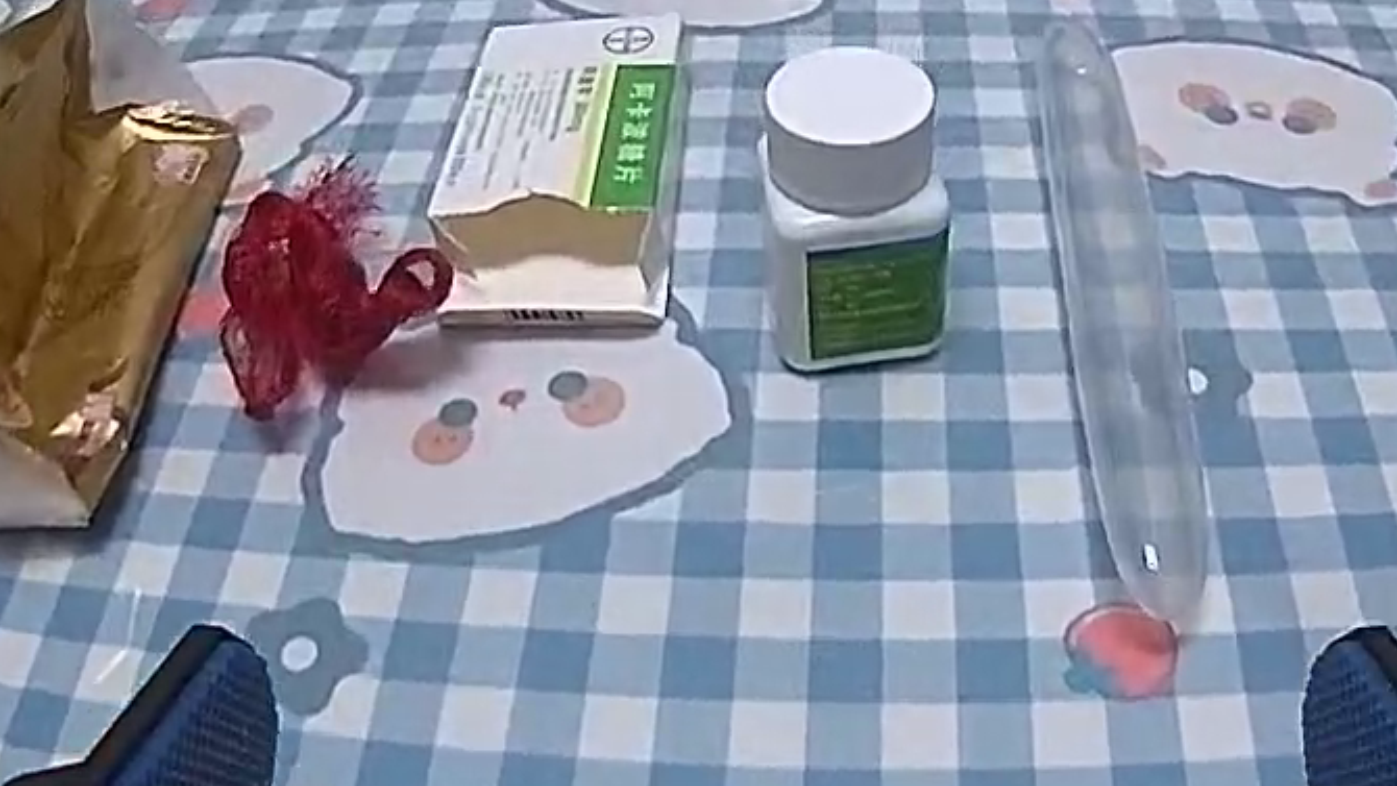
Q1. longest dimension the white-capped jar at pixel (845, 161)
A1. It's 7.5 cm long.

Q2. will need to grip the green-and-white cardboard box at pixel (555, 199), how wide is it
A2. Looks like 6.4 cm.

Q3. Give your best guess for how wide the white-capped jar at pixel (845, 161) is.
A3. Roughly 3.9 cm.

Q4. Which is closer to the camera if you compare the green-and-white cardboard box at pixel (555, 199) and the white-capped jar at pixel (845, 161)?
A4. Closer: the white-capped jar

